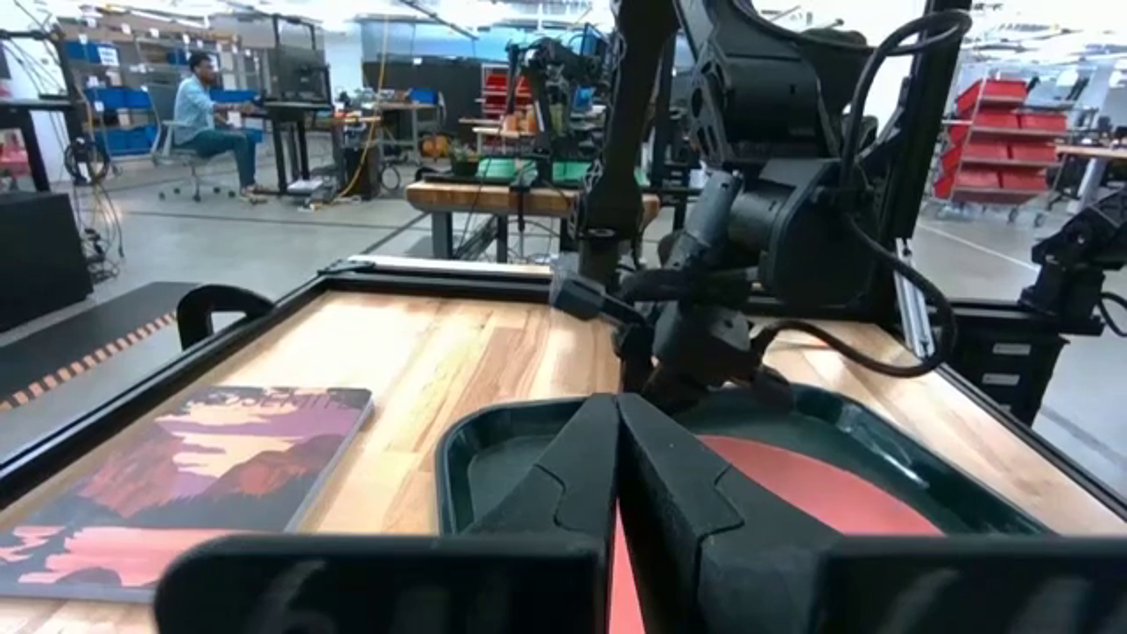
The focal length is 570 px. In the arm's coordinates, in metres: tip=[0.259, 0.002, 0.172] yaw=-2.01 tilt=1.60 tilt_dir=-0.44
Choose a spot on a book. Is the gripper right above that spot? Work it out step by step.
Book: at (213, 474)
Where the gripper would land: below the image
Gap right in the image ≈ -0.245 m
Gap up in the image ≈ 0.232 m
Image right, in the arm's axes = (cos(yaw), sin(yaw)) = (cos(-2.01), sin(-2.01)) = (-0.425, -0.905)
Image up, in the arm's axes = (-sin(yaw), cos(yaw)) = (0.905, -0.425)
Move = gap right × image right + gap up × image up = -0.245 × (-0.425, -0.905) + 0.232 × (0.905, -0.425) = (0.314, 0.123) m
Target = tip + move = (0.259, 0.002) + (0.314, 0.123) = (0.573, 0.125) m
Distance to move = √(0.314² + 0.123²) = 0.337 m
Lined up (within 0.02 m)? 0.337 ≥ 0.02, so no
